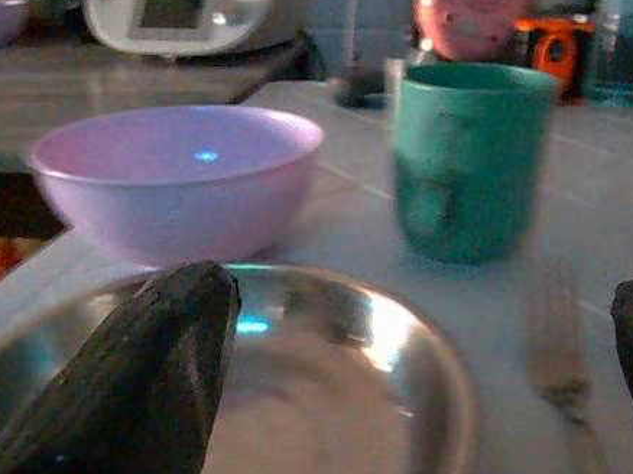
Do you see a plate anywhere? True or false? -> true
